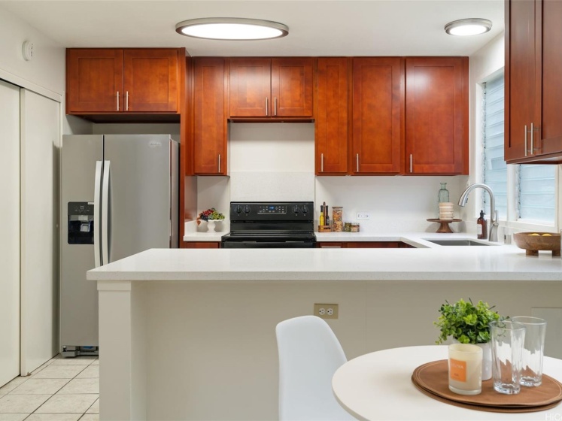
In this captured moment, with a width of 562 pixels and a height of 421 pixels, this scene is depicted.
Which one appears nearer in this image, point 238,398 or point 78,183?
point 238,398

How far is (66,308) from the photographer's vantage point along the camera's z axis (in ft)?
14.3

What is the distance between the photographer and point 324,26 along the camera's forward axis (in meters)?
4.04

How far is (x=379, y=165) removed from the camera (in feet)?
16.0

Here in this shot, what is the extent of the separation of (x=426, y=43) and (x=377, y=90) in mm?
583

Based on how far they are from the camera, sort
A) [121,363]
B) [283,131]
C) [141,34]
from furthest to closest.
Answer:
[283,131] > [141,34] > [121,363]

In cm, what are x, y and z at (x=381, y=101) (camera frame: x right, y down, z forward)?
(86, -94, 484)

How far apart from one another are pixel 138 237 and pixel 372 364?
3.08 metres

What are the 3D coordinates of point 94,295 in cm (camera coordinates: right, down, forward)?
(-143, 65, 435)

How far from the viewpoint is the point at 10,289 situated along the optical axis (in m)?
3.84

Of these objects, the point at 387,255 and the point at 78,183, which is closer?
the point at 387,255

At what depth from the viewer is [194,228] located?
16.6 feet

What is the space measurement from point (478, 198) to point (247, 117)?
82.3 inches

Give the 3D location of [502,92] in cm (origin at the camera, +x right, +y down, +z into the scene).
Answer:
(169, -90, 426)

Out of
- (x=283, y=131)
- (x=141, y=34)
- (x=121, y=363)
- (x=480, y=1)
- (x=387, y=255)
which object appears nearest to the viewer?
(x=121, y=363)

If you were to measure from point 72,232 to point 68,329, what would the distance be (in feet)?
2.44

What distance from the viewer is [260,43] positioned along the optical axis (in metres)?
4.47

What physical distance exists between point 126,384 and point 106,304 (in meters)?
0.35

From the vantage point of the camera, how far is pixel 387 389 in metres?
1.42

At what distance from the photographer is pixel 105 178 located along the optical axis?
4313 millimetres

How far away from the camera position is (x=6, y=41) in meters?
3.72

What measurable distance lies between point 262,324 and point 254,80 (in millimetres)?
2769

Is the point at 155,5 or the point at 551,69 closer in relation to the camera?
the point at 551,69
